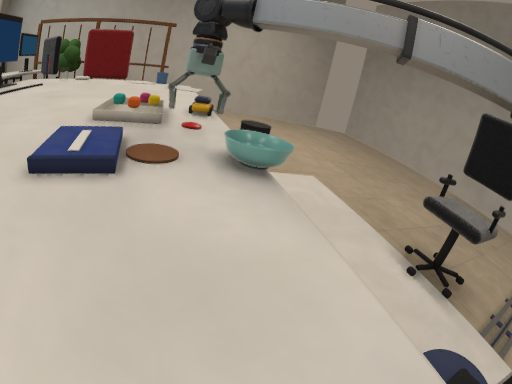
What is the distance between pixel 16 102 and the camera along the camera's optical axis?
616 mm

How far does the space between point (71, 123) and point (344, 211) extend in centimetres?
200.3

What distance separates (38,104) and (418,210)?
3404 millimetres

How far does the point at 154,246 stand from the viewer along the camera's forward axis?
8.19 inches

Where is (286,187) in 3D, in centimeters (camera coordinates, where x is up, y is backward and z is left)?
(4.0, -227.7, -26.9)

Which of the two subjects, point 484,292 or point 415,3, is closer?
point 484,292

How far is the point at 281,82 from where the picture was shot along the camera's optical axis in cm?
614.5

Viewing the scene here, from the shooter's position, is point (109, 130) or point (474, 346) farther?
point (474, 346)

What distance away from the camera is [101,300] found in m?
0.143

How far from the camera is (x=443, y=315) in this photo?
108.0 cm

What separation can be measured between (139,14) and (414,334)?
6.584 meters

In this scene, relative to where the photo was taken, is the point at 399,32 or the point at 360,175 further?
the point at 360,175

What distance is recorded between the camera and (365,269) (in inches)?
54.77

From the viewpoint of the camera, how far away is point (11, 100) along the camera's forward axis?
0.640 meters

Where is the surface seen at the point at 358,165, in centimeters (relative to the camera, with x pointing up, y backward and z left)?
(42.4, -392.4, -164.1)

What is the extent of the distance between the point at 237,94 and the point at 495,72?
615.3 centimetres

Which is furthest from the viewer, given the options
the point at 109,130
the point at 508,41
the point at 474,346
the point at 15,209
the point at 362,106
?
the point at 362,106

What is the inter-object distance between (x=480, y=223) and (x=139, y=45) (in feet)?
20.680

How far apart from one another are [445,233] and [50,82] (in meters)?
3.726

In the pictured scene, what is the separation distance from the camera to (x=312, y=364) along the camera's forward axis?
5.36 inches

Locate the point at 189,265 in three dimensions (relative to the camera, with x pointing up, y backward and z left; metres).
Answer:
(-0.059, -0.198, 0.053)

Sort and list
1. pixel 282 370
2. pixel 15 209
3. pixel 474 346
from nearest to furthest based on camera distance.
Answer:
pixel 282 370
pixel 15 209
pixel 474 346

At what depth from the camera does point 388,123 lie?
228.72 inches
